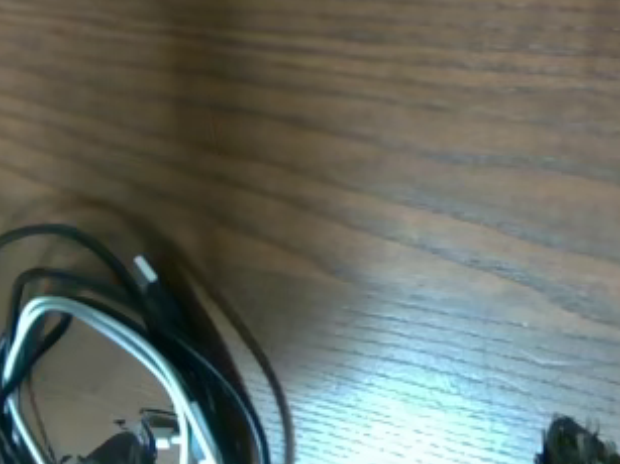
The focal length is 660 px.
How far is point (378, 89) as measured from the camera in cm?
24.0

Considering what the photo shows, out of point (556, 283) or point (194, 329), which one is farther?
point (194, 329)

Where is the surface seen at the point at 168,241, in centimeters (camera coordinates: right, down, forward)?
(-6.0, 0.4, 28.3)

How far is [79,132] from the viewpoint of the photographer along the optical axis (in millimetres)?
296

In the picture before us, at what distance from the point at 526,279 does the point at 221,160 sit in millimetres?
128

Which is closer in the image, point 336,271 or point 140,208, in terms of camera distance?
point 336,271

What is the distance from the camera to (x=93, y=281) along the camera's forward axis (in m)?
0.300

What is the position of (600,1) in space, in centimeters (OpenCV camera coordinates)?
(9.3, -7.4, 20.8)

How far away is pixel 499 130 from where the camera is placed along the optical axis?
22.4cm

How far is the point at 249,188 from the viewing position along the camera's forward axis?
0.265m

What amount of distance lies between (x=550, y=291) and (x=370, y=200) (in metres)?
0.072

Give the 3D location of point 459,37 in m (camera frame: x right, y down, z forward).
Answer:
(0.052, -0.067, 0.227)

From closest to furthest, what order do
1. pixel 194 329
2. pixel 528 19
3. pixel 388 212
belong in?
1. pixel 528 19
2. pixel 388 212
3. pixel 194 329

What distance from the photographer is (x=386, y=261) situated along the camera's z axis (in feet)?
0.802

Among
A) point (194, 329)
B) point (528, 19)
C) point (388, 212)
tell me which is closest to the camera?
point (528, 19)

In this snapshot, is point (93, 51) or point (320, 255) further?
point (93, 51)

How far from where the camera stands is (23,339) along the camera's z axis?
31.3 centimetres

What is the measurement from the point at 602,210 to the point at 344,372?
0.367 ft

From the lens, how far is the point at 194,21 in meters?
0.268

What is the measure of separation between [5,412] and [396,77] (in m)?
0.251

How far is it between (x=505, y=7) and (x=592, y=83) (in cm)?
3.9

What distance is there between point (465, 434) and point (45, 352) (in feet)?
0.664

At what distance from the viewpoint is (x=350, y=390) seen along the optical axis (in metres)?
0.255
